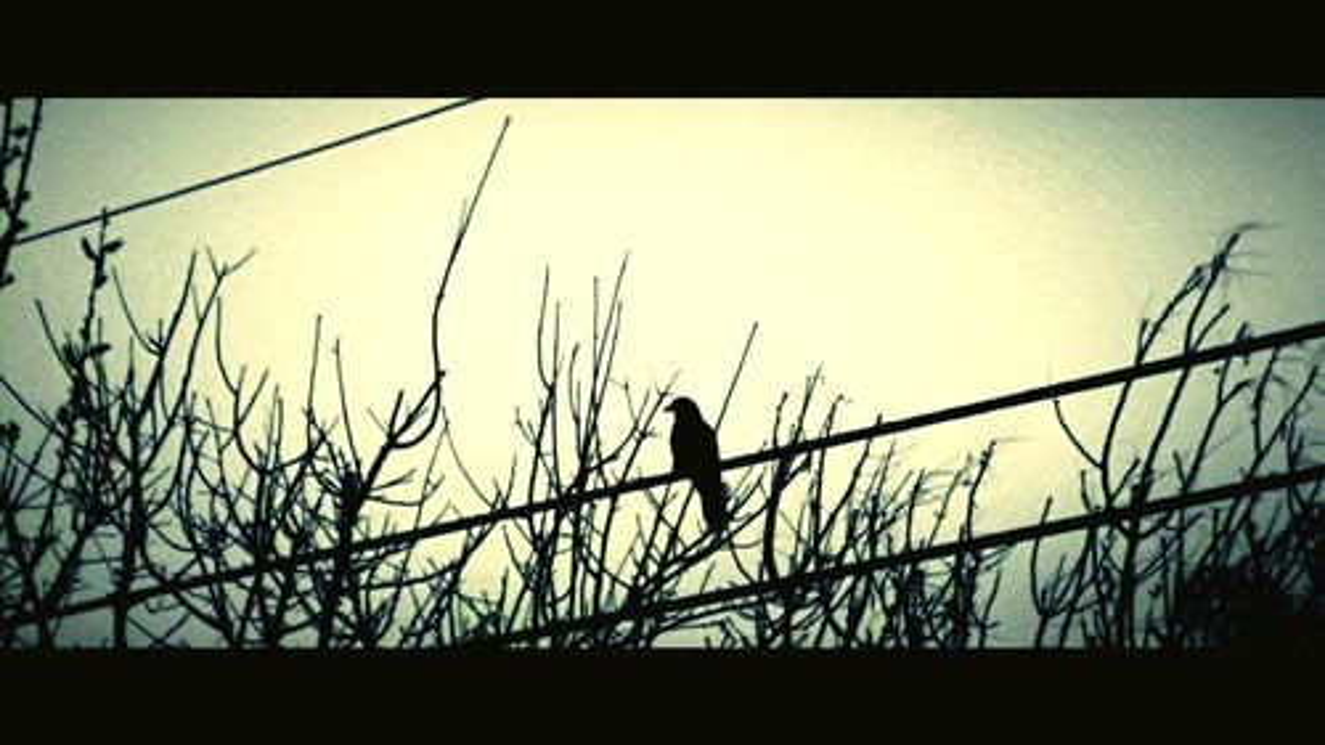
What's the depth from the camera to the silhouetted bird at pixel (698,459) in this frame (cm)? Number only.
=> 287.2
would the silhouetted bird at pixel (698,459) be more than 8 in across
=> Nope.
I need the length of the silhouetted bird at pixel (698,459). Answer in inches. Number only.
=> 12.2
